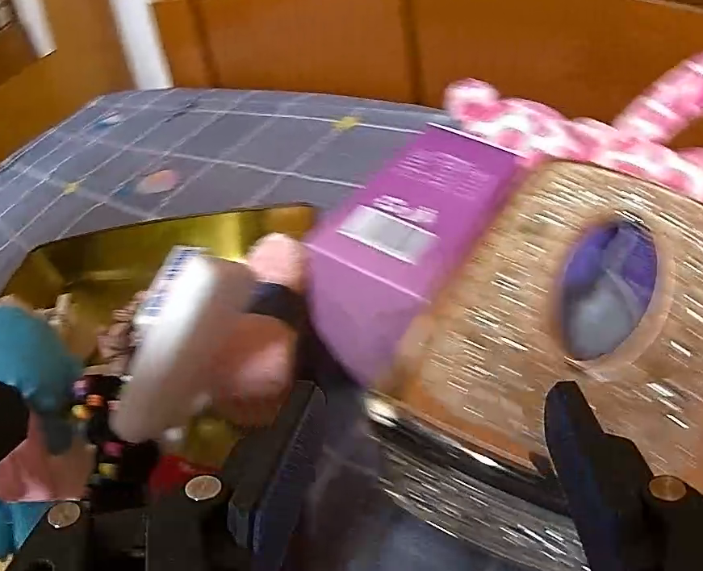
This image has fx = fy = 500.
Please tell me the depth of the wicker tissue box at pixel [526, 309] as seen from the camera.
(A) 28.8 centimetres (B) 52.5 centimetres (C) 15.8 centimetres
Answer:
(C) 15.8 centimetres
What distance is the purple box at pixel [397, 252] from the camera at?
(A) 12.1 centimetres (B) 7.2 centimetres (C) 20.3 centimetres
Answer:
(C) 20.3 centimetres
Depth estimate for the spot at [65, 252], please.
(A) 19.3 centimetres (B) 38.0 centimetres
Answer:
(B) 38.0 centimetres
